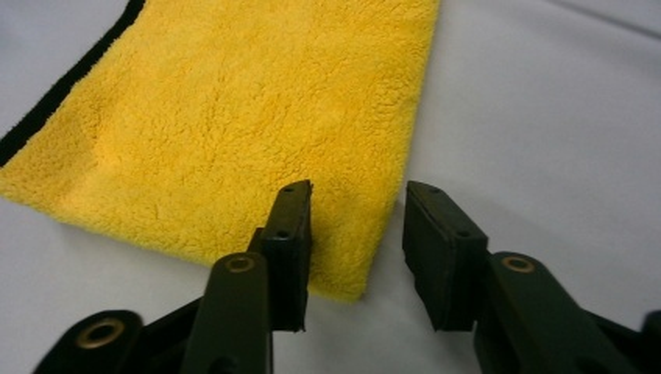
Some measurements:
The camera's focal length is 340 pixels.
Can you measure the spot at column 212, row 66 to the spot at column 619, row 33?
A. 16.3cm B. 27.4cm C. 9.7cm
A

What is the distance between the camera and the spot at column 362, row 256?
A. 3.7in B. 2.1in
A

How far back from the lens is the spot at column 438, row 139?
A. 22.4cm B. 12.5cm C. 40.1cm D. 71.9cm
B

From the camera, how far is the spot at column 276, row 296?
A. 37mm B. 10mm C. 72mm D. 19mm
C

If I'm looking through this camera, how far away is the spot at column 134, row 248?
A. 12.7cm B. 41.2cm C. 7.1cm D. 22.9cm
A

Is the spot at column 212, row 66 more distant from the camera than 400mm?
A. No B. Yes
A

